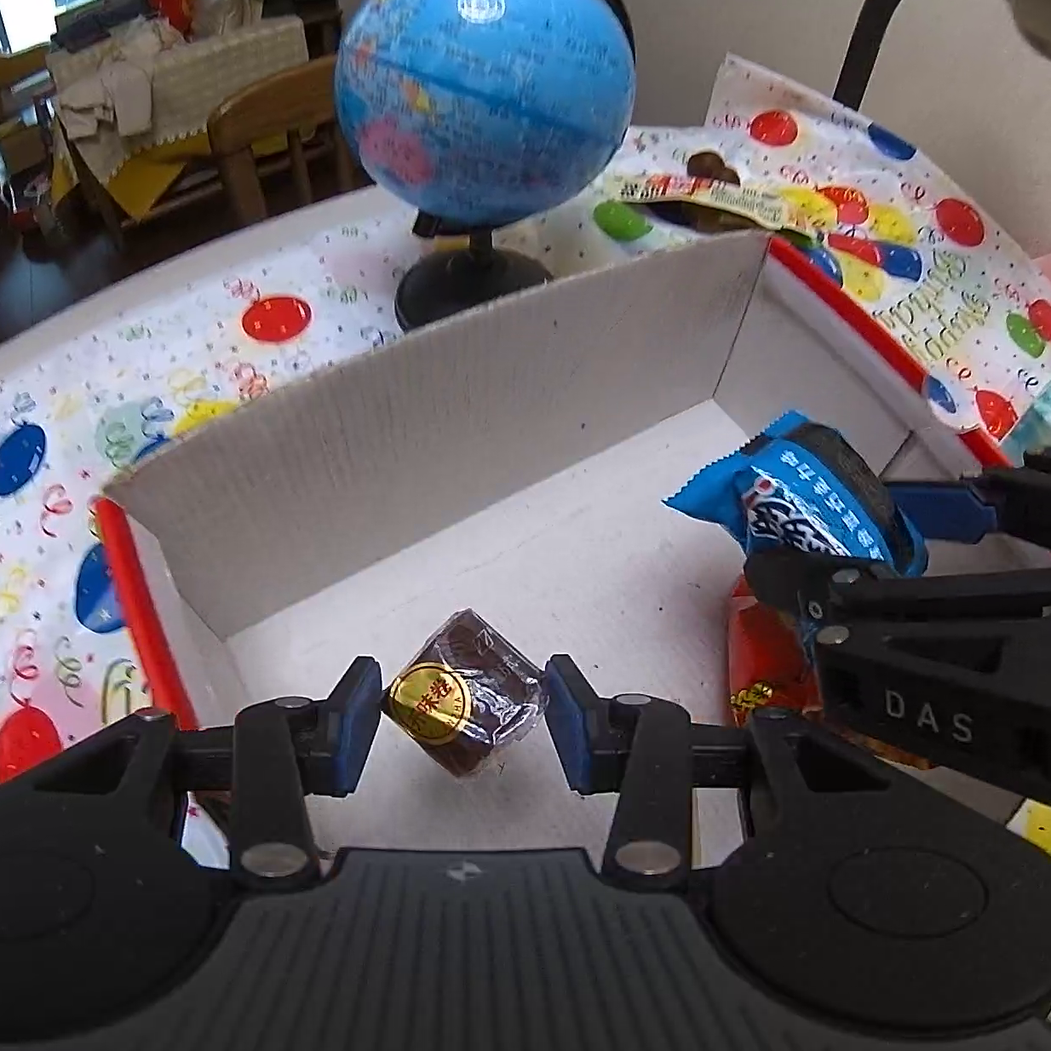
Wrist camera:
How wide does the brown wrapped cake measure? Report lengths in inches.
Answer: 1.2in
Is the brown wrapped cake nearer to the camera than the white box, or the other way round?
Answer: the brown wrapped cake
